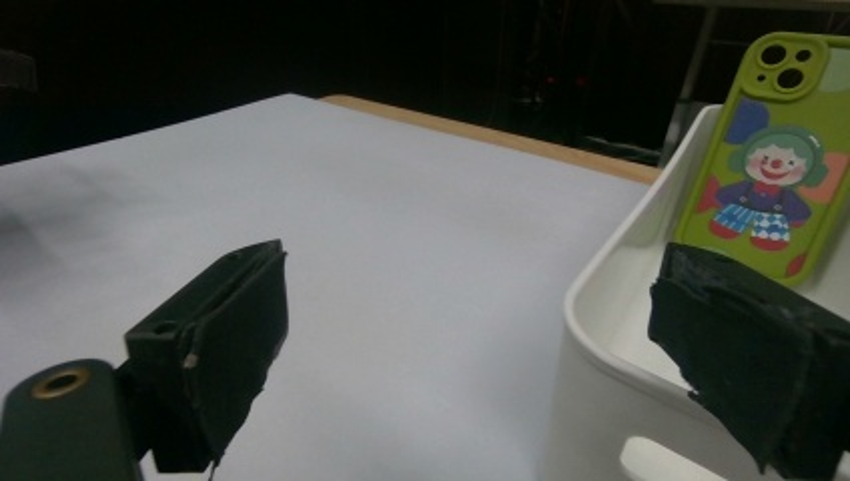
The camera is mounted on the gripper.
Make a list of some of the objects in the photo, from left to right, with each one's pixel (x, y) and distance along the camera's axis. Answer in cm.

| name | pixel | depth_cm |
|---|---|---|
| white plastic bin | [622, 409] | 11.2 |
| green phone case | [770, 189] | 27.0 |

